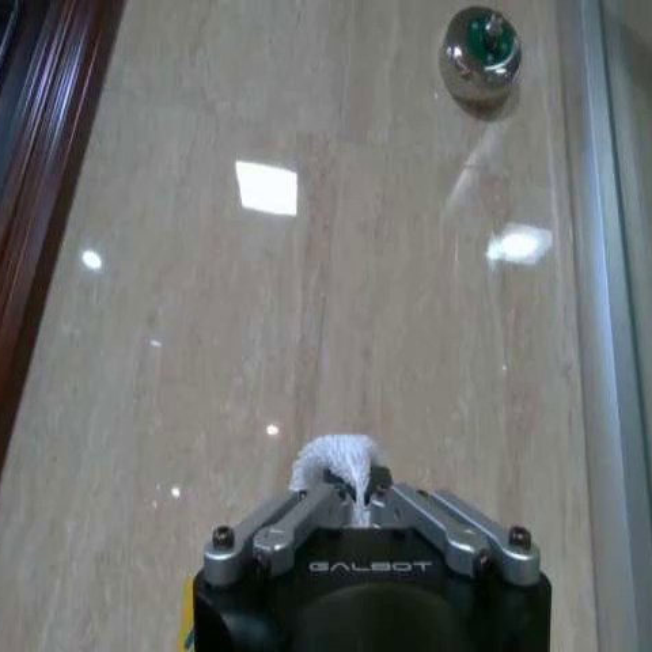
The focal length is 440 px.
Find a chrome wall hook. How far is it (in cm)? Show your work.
Location: (481, 52)
Edge pixels: (442, 49), (520, 64)
Apparent span = √((520 - 442)² + (64 - 49)²) = 79 px
Actual span ≈ 8.5 cm
Distance = focal length × actual span / apparent span = 440 × 8.5 / 79 = 47.3 cm
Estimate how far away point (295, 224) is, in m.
0.432
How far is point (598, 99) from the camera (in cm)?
50.8
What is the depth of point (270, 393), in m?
0.392
